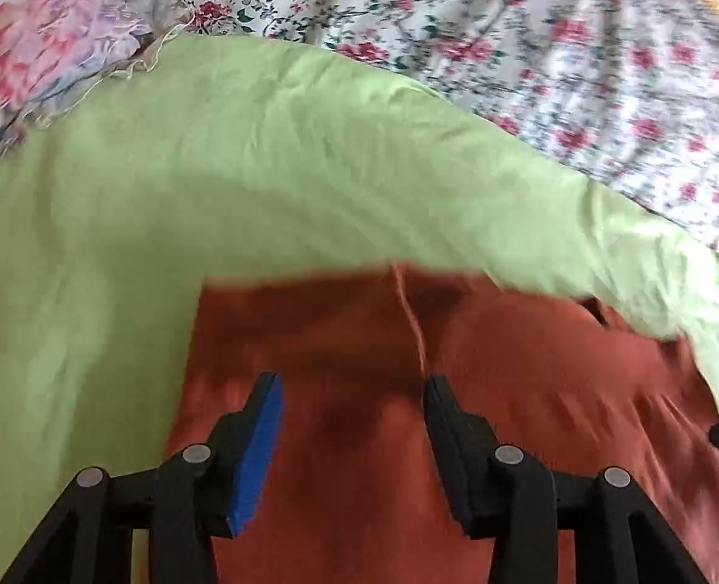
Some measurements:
Between pixel (635, 249) and the light green sheet near (85, 272), what's closest to the camera? the light green sheet near (85, 272)
Between pixel (198, 291) and the light green sheet near (85, 272), how far is it? No need to be exact. Don't use digits. sixty-eight millimetres
I'm wondering how far pixel (635, 249) is from pixel (534, 157). No need to be exact. Don't use digits. one hundred ninety-nine millimetres
Tell me the distance between the camera and pixel (558, 485). No need to be exact. Don't use digits. seventy-one millimetres
how much behind pixel (166, 156) is pixel (534, 157)
No need to be exact. Don't use digits. one hundred seventy-three millimetres
